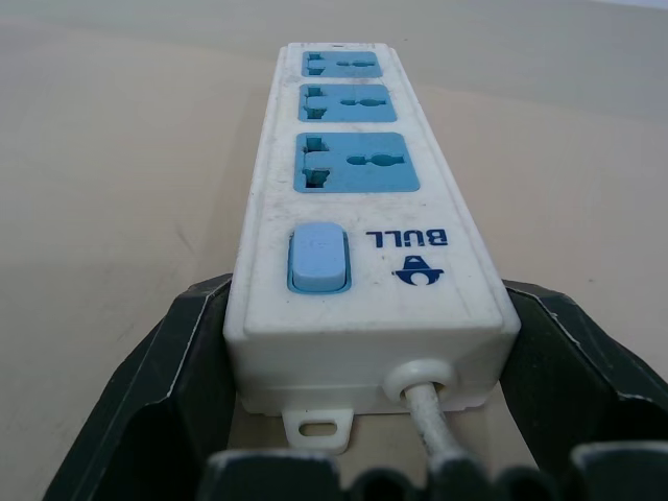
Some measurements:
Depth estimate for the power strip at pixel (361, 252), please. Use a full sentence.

The power strip at pixel (361, 252) appears at a camera distance of 86 millimeters.

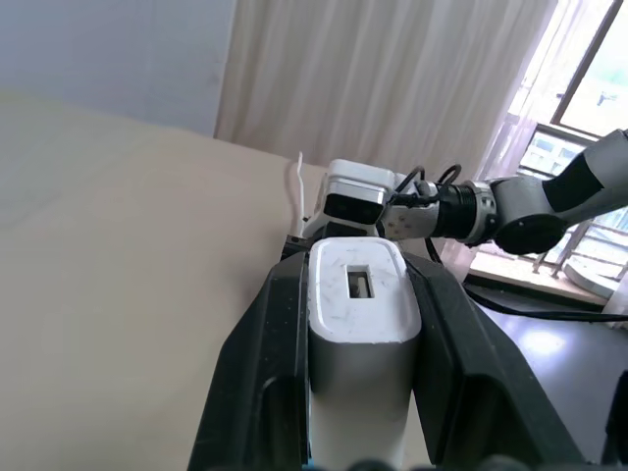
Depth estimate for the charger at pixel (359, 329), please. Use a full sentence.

The charger at pixel (359, 329) appears at a camera distance of 72 millimeters.

